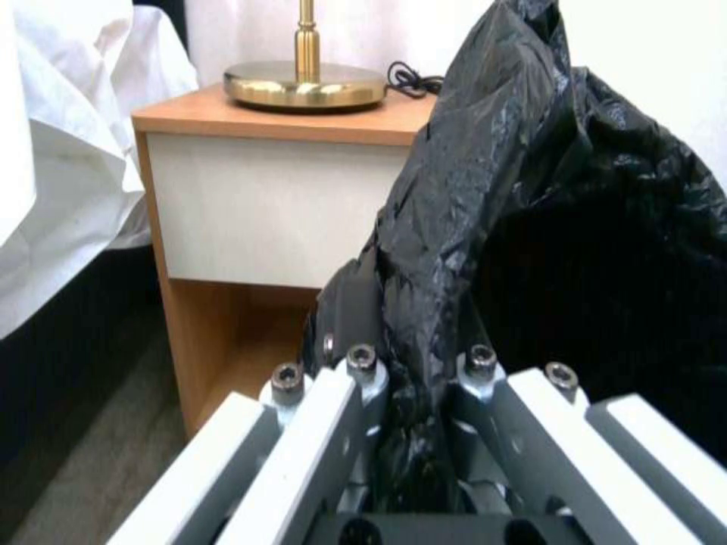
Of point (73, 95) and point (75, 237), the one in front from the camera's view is point (73, 95).
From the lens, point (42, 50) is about 0.25 metres away.
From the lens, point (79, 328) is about 0.49 metres away.
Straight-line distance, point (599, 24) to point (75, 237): 0.88 metres.
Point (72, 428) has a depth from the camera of 0.66 metres.
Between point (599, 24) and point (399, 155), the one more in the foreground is point (399, 155).
